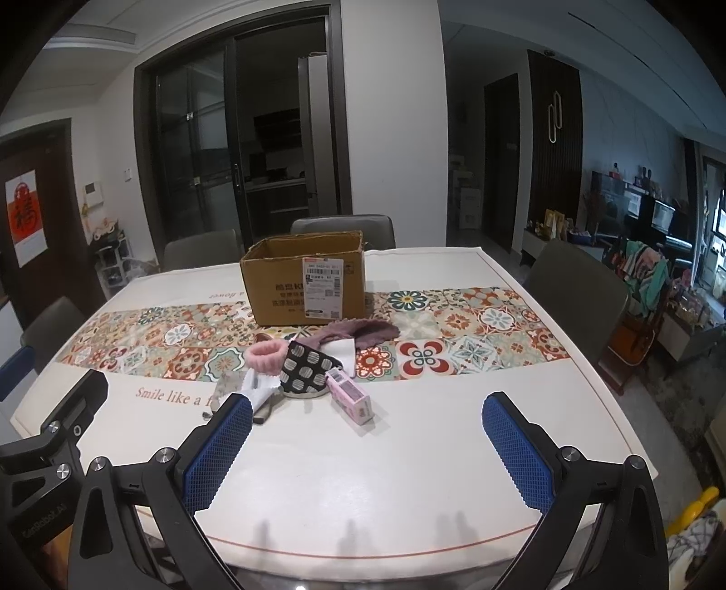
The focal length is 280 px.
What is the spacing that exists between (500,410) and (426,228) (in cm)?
171.1

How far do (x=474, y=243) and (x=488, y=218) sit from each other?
0.545 m

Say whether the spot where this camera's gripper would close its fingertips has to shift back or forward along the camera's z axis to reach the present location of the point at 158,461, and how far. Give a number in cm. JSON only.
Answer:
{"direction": "back", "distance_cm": 7.2}

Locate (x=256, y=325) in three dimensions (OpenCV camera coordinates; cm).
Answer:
(-23.7, 2.8, 56.8)

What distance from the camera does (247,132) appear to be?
2945 millimetres

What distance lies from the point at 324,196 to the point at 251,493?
5.834ft

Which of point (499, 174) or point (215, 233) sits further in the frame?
point (499, 174)

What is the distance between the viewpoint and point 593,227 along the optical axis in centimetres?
199.6

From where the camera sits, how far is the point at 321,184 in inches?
66.93

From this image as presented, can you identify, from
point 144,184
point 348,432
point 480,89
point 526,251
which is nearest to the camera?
point 348,432

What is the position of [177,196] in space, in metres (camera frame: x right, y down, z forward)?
(-1.395, -0.854, 1.587)

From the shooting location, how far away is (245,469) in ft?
0.950

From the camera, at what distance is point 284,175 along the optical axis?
3416 mm

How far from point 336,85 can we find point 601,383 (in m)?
1.742

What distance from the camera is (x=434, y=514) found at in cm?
23.9

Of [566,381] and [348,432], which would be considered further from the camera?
[566,381]

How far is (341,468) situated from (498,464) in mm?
194

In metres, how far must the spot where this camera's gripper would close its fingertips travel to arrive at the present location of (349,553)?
0.222

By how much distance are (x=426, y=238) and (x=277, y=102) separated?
2881mm

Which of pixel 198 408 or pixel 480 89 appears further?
pixel 480 89

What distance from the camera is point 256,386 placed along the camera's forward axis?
0.379 m

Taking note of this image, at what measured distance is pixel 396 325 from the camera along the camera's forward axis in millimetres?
545

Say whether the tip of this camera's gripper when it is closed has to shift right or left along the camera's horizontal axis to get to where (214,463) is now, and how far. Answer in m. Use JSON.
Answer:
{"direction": "left", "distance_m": 0.051}

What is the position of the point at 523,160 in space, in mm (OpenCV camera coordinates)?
(1552, -1502, 2154)

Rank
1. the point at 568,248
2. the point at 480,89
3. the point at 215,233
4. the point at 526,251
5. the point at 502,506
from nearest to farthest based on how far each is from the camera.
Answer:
the point at 502,506
the point at 568,248
the point at 215,233
the point at 526,251
the point at 480,89

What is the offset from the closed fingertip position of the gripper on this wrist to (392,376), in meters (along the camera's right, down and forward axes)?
(0.038, 0.064, 0.299)

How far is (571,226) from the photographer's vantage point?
2.148 m
